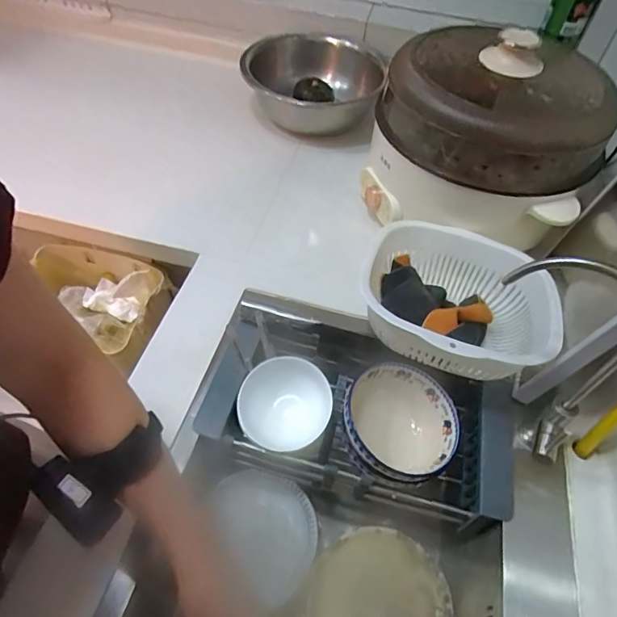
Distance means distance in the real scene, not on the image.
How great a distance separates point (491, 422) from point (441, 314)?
5.91 inches

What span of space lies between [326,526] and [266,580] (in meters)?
0.13

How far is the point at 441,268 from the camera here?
70.5cm

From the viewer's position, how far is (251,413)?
0.55 m

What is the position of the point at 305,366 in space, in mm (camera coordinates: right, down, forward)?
(-4, 73, 581)

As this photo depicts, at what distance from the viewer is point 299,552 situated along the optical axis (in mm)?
607

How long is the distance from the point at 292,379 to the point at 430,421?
184 millimetres

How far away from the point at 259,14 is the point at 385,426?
926mm

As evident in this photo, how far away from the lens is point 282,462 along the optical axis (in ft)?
1.84

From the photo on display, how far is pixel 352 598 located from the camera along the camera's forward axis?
57.3cm

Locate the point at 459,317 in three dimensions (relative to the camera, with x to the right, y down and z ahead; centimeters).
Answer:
(19.4, 1.2, 58.9)

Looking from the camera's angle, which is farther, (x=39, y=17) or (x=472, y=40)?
(x=39, y=17)

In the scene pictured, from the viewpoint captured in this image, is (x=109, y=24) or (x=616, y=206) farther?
(x=109, y=24)

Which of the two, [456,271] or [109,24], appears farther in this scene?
[109,24]

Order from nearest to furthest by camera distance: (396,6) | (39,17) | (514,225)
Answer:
(514,225) → (396,6) → (39,17)

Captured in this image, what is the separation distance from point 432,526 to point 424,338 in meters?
0.33

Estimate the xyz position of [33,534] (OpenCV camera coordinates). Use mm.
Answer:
(-295, 242, 491)

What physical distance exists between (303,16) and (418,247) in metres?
0.63

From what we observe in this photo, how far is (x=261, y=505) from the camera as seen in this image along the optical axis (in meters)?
0.64

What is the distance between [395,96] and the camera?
644 millimetres

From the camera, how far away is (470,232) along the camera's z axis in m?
0.68

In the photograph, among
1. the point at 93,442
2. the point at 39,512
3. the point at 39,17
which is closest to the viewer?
the point at 93,442

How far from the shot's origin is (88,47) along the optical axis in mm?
1102
